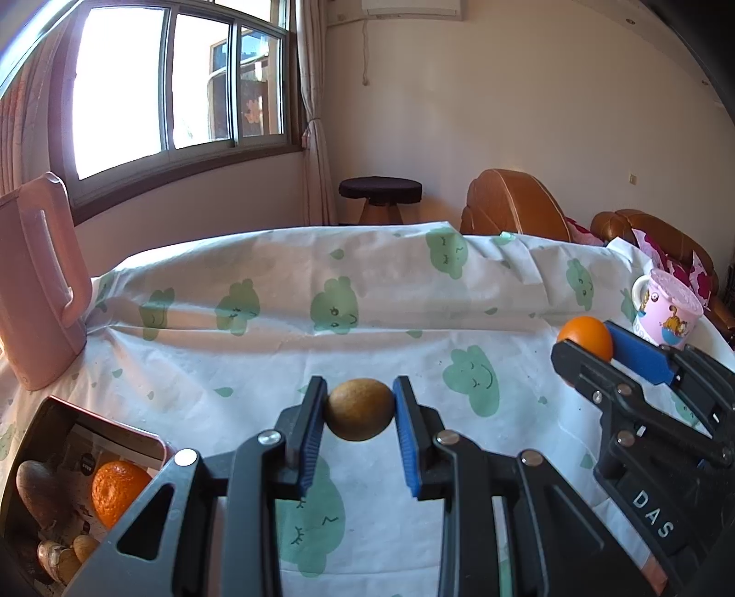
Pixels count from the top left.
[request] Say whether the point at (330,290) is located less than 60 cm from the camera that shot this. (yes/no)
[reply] Yes.
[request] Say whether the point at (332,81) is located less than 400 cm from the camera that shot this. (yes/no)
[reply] Yes.
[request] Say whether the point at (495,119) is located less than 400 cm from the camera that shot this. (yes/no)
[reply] Yes.
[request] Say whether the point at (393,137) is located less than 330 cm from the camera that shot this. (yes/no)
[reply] Yes.
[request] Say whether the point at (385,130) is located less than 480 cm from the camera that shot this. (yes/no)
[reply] Yes.
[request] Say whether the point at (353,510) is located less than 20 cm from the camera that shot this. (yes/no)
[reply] Yes.
